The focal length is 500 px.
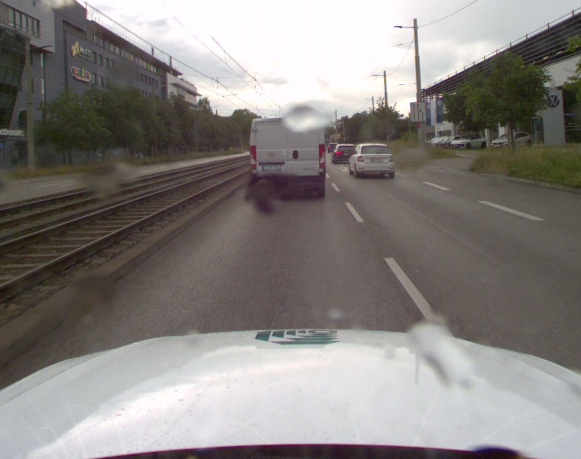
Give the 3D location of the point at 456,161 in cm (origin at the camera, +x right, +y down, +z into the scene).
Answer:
(1064, -440, 3188)

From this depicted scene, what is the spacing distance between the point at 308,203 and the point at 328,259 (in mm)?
6038

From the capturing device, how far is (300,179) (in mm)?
12727

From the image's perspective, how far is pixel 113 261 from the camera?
20.3 feet

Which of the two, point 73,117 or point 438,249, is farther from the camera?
point 73,117

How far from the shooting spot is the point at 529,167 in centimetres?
1803

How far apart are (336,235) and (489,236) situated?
2.40m

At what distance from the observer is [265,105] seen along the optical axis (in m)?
12.3

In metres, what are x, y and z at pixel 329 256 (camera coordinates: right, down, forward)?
(0.52, 0.33, 6.94)

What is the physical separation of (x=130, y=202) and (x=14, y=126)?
5314 centimetres

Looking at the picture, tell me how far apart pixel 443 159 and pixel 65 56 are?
191 ft

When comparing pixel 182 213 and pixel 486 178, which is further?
pixel 486 178

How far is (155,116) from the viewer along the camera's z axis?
211 feet

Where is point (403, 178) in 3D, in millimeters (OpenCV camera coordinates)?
(4536, -2077, 20081)

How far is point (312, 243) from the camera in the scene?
775 centimetres

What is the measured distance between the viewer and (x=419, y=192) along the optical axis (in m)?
14.6

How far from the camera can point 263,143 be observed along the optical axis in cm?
1257

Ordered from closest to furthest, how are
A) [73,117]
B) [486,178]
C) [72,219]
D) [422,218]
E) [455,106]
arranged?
[422,218], [72,219], [486,178], [73,117], [455,106]

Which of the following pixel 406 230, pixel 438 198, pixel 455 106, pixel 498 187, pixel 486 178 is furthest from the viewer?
pixel 455 106

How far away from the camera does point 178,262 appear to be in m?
6.74

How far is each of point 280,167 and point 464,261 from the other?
687 centimetres

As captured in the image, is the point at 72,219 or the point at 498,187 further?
the point at 498,187

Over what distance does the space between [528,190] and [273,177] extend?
7657 millimetres
